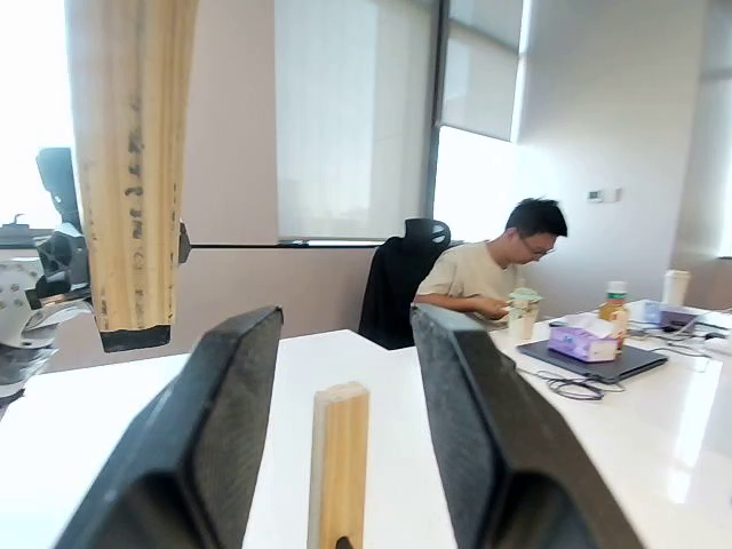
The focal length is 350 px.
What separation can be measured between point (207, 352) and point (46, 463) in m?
0.603

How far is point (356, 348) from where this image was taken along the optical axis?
95.3cm

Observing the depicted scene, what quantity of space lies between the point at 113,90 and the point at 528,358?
3.293 feet

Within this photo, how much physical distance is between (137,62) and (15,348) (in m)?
0.243

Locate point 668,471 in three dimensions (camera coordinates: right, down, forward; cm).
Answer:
(47.6, 27.1, 52.6)

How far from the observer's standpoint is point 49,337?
0.876ft

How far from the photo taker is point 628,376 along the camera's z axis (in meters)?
0.856

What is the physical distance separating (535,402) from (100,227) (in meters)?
0.182

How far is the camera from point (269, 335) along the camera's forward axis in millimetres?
91

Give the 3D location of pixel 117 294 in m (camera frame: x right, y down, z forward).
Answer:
(-0.122, 0.000, 0.176)

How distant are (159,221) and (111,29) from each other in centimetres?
7.6

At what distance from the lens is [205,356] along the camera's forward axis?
0.229ft

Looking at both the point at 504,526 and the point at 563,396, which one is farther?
the point at 563,396

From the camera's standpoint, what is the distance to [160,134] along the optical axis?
148mm

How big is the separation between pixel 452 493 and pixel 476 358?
0.092ft

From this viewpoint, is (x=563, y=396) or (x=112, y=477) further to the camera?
(x=563, y=396)

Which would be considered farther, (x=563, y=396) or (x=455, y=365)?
(x=563, y=396)

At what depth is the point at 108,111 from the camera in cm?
13.3

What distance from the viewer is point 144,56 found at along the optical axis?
0.131 metres

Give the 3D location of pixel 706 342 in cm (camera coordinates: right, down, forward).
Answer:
(115.0, 15.8, 113.5)

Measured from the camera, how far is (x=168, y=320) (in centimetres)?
19.9
